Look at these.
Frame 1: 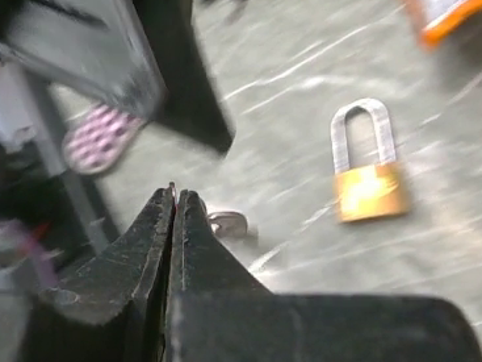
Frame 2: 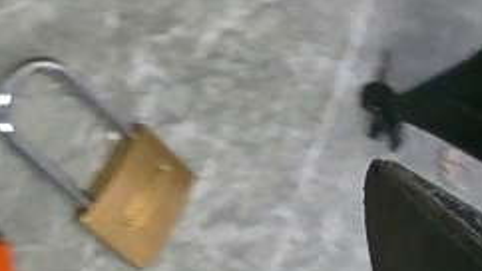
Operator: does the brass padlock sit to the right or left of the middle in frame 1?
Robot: right
